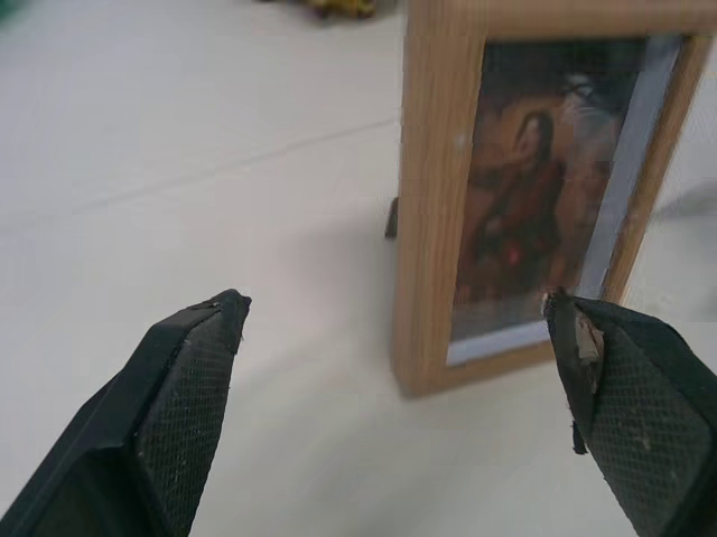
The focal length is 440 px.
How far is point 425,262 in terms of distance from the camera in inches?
5.86

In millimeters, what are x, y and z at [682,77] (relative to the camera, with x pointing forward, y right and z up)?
(142, 106, 63)

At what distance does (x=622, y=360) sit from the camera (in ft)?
0.24

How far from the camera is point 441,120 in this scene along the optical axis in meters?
0.12

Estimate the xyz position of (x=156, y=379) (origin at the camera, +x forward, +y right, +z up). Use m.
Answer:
(0.064, -0.030, -0.016)

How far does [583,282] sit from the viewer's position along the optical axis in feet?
0.61

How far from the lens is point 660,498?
65 mm

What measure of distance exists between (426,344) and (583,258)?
75mm

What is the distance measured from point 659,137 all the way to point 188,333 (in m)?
0.17

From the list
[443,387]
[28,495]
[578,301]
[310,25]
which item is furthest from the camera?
[310,25]

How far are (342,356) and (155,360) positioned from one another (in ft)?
0.46

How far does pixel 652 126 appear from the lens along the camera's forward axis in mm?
153

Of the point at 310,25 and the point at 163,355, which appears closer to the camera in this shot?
the point at 163,355

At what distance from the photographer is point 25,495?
0.177 ft

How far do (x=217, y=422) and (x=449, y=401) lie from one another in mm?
121

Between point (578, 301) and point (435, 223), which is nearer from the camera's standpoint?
point (578, 301)

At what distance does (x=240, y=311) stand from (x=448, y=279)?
8.0 cm

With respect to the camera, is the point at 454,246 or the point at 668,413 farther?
the point at 454,246

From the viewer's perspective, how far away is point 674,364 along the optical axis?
66 millimetres

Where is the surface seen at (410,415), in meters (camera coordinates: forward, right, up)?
(0.185, 0.022, -0.061)

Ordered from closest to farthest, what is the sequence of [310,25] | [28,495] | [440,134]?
[28,495], [440,134], [310,25]

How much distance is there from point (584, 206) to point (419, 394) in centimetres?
10.1

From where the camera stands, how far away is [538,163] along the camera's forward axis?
5.98 inches
